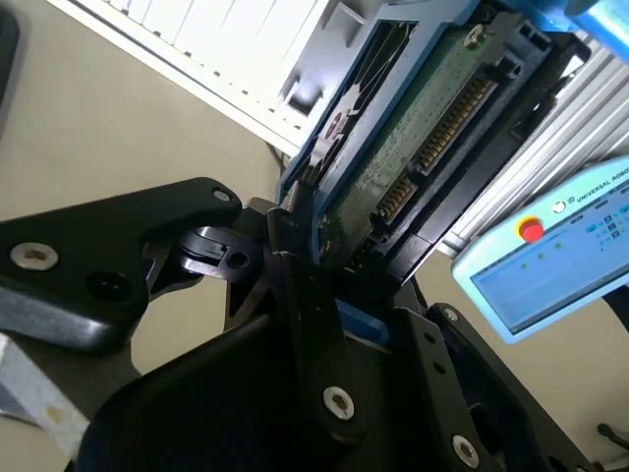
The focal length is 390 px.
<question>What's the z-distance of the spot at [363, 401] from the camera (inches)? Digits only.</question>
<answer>2.8</answer>
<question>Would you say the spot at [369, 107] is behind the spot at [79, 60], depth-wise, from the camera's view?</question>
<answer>No</answer>
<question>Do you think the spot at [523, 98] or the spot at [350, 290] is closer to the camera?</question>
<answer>spot at [523, 98]</answer>
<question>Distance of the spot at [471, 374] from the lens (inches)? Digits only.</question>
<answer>4.1</answer>
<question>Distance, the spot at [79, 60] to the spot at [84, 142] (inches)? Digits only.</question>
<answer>10.8</answer>
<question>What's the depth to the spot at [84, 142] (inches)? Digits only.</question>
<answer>53.7</answer>
